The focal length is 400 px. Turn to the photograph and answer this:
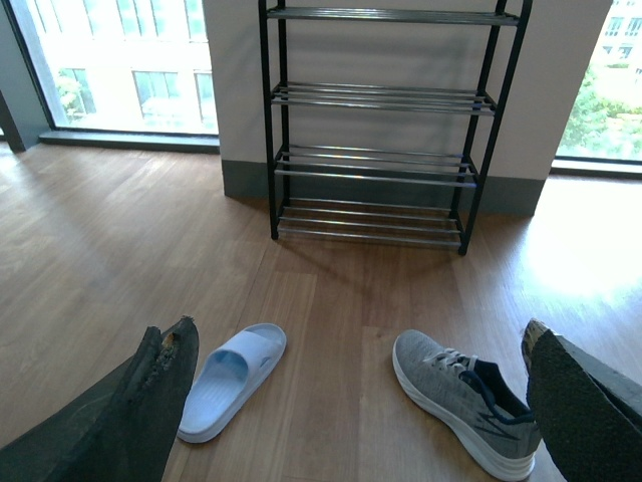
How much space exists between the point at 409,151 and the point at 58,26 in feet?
4.687

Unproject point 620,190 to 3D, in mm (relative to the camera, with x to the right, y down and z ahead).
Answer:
(974, -183, 1287)

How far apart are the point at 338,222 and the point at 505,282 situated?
1.396ft

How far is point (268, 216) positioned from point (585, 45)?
2.784 ft

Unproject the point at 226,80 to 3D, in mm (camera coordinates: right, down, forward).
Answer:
(-248, -436, 1049)

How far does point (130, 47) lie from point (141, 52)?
4.3cm

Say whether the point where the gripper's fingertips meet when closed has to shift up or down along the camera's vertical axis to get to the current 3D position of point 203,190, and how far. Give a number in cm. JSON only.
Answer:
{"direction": "up", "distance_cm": 19.6}

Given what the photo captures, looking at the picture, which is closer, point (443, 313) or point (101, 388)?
point (101, 388)

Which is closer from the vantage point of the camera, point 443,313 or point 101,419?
point 101,419

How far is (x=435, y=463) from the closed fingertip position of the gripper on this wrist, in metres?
0.566

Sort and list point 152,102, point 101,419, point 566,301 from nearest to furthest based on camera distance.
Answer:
point 101,419 < point 566,301 < point 152,102

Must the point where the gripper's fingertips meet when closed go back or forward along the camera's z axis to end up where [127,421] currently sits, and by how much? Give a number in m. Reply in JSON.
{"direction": "back", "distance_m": 0.033}

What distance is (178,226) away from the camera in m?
1.059

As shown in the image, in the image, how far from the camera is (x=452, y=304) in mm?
817

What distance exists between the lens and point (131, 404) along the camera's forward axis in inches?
2.77

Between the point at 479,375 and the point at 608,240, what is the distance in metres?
0.729

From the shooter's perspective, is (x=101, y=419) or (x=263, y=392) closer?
(x=101, y=419)

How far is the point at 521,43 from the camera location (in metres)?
0.679

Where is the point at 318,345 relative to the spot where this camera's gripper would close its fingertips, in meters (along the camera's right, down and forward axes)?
(-0.013, 0.158, 0.624)

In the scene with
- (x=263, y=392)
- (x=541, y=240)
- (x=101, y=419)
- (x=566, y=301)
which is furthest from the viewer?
(x=541, y=240)

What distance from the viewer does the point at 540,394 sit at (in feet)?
0.295

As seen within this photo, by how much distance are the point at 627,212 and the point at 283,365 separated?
111.2cm

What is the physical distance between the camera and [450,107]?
903mm

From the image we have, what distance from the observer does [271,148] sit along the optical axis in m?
0.907

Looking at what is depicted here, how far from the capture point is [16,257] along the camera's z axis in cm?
93.5

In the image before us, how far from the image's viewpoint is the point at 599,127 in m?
1.428

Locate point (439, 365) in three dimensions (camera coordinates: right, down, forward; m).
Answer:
(0.181, 0.180, 0.608)
